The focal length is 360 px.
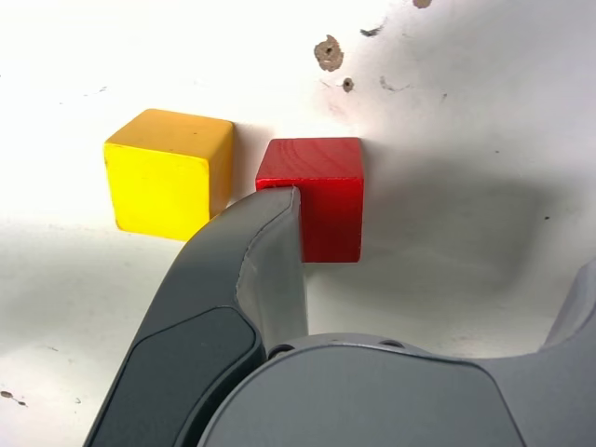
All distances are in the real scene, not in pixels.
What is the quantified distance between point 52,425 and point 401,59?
0.439 metres

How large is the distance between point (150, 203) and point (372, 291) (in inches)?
5.28

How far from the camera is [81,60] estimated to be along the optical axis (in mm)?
153

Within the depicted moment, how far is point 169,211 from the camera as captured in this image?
14.3cm

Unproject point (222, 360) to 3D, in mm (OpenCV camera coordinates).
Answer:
(-13, 25, 65)

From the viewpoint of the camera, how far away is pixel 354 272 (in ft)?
0.679

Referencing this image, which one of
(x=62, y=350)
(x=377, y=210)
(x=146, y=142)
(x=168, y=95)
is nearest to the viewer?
(x=146, y=142)

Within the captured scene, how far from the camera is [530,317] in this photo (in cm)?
21.5

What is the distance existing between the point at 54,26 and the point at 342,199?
136mm

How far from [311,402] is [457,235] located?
0.158 metres

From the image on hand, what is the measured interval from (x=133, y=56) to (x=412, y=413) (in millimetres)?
162

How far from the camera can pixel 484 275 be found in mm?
200

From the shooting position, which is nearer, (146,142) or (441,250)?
(146,142)

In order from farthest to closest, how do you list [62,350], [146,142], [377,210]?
1. [62,350]
2. [377,210]
3. [146,142]

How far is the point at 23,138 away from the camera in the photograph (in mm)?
176

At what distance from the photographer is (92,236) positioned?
0.685ft

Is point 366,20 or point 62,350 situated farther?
point 62,350

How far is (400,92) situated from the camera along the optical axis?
150mm

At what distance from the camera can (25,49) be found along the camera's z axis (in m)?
0.152

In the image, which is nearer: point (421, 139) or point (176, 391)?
point (176, 391)

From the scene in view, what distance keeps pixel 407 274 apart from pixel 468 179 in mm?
63

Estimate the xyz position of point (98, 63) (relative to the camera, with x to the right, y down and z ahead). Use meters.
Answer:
(-0.084, -0.068, 0.153)

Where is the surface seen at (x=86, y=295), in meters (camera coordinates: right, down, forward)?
(-0.138, 0.047, 0.239)
